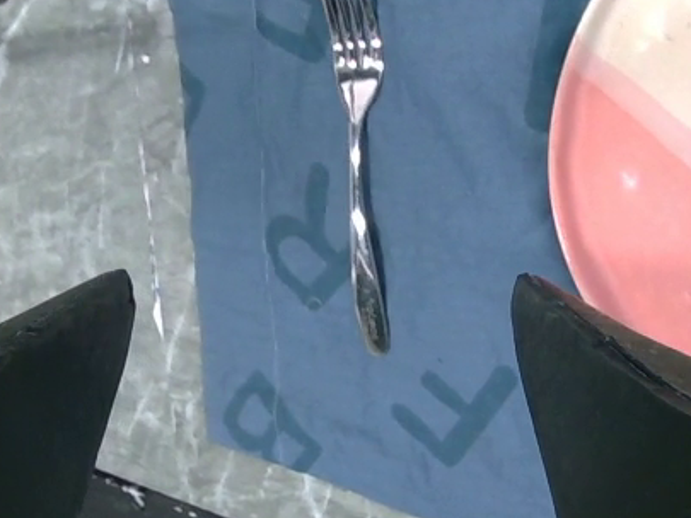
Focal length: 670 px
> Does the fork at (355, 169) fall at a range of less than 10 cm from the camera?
No
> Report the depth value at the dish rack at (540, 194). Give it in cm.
No dish rack in view
